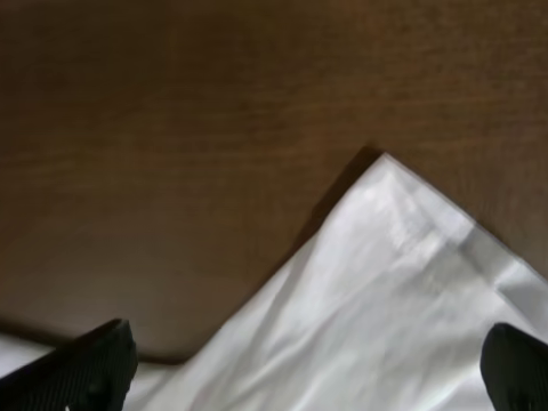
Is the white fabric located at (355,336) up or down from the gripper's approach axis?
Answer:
Down.
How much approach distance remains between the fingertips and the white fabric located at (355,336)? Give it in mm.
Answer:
About 89 millimeters.
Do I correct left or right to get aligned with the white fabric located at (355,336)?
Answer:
Right.
